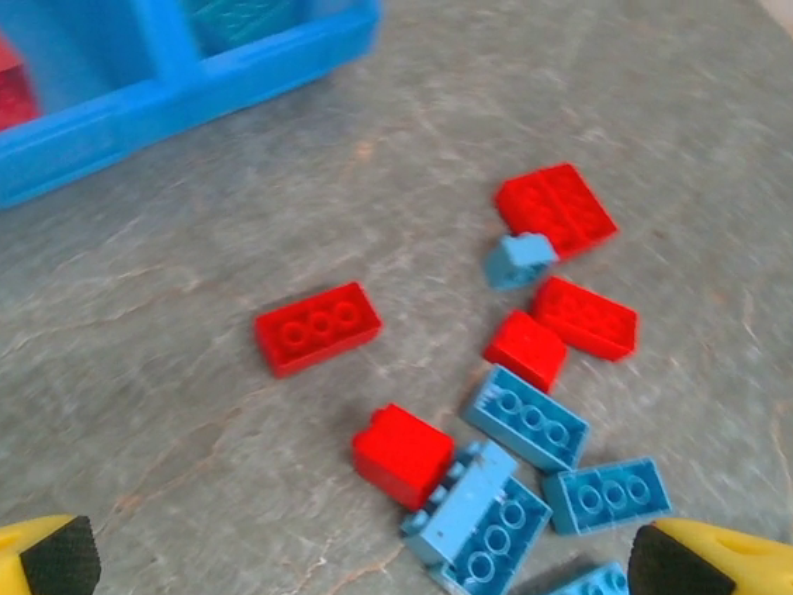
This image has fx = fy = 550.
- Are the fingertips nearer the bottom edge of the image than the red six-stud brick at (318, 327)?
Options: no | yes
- yes
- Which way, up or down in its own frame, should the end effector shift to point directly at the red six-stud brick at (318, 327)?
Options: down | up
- down
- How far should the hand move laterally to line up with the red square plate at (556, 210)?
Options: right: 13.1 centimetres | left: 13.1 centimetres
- right: 13.1 centimetres
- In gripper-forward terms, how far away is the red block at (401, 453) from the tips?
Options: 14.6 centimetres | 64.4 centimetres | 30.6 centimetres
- 14.6 centimetres
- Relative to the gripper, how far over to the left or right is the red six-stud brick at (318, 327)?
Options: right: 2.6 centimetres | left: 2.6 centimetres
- left: 2.6 centimetres
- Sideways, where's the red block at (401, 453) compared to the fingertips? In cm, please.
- Right: 1.8 centimetres.
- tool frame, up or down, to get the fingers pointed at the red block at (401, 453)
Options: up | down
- down
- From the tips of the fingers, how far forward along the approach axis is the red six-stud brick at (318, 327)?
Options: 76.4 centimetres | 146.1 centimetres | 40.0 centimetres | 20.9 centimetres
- 20.9 centimetres
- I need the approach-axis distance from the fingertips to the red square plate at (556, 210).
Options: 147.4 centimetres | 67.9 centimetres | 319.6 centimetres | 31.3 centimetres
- 31.3 centimetres
